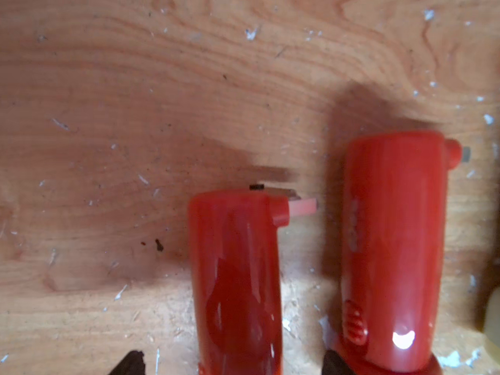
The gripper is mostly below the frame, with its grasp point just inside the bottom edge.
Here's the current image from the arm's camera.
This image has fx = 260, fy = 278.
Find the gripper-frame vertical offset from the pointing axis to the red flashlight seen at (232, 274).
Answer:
Up 3.2 cm.
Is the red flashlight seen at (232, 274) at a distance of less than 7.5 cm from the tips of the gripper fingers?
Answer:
Yes.
